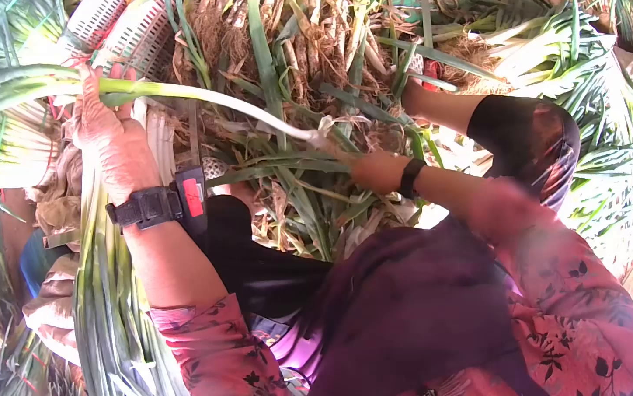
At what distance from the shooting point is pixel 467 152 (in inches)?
25.85

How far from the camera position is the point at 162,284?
0.216m

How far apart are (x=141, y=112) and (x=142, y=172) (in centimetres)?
30.4

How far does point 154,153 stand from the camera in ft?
1.549

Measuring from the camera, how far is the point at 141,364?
0.321 m

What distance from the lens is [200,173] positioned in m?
0.257

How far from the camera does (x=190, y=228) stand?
0.256 m

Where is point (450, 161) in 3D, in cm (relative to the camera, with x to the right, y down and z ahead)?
(34.6, -9.7, 62.9)

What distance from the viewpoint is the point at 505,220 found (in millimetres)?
276

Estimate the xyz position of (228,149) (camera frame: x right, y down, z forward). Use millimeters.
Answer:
(-249, -137, 720)

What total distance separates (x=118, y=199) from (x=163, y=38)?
0.659 meters

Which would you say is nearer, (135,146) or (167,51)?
(135,146)

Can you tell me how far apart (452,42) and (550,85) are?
0.384 m

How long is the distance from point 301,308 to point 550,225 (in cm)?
33.8

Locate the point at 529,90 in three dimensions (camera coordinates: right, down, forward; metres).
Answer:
(0.659, -0.349, 0.589)

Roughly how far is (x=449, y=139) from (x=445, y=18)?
0.479 m

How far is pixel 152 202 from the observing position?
0.216 m

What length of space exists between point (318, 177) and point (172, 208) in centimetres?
44.4

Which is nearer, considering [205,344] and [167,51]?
[205,344]

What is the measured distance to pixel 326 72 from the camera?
0.590m
